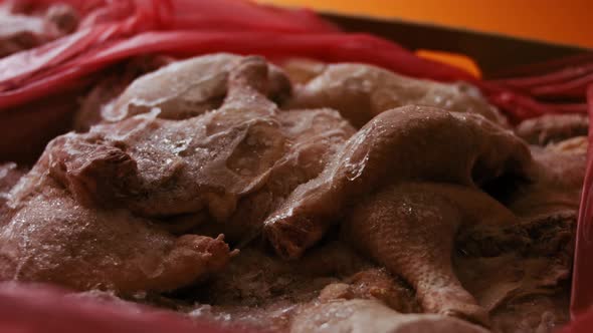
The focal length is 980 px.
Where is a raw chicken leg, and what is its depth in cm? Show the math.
Position in the image: (395, 164)
Edge pixels: (264, 225), (502, 128)
Apparent size = sqrt((502 - 264)^2 + (225 - 128)^2) = 257 px
Physical size: about 17.0 cm
Depth = focal length * physical size / apparent size = 980 * 17.0 / 257 = 64.8 cm
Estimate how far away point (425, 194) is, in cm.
64.8
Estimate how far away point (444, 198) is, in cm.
65.4
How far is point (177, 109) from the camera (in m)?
0.750
